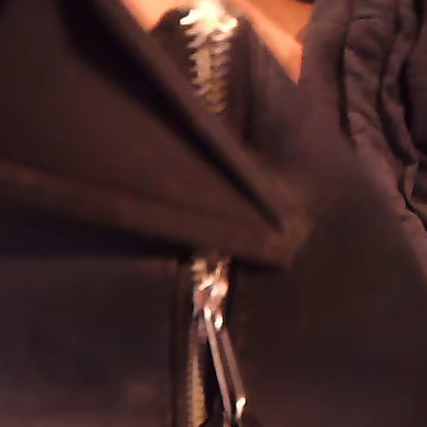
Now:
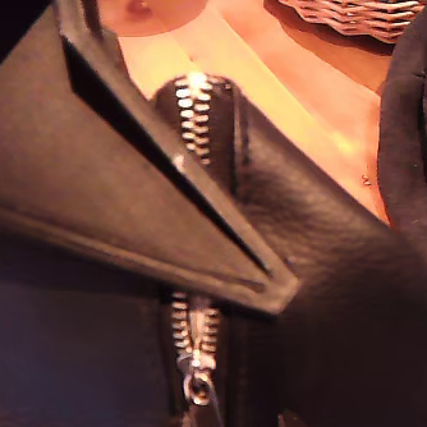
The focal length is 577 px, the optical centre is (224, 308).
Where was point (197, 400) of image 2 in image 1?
moved
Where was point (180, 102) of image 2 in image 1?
moved
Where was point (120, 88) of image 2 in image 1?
moved
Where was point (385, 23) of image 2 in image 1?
out of view
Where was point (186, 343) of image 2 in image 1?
moved
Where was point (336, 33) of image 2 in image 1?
out of view
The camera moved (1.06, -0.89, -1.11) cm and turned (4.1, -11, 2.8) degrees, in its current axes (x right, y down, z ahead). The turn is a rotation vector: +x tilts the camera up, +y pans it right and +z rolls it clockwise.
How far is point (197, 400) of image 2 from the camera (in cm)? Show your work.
In image 1: it moved, so can't triangulate
Depth by eye ~ 11.6 cm
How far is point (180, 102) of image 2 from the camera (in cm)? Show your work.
In image 1: it moved, so can't triangulate
Depth by eye ~ 11.1 cm
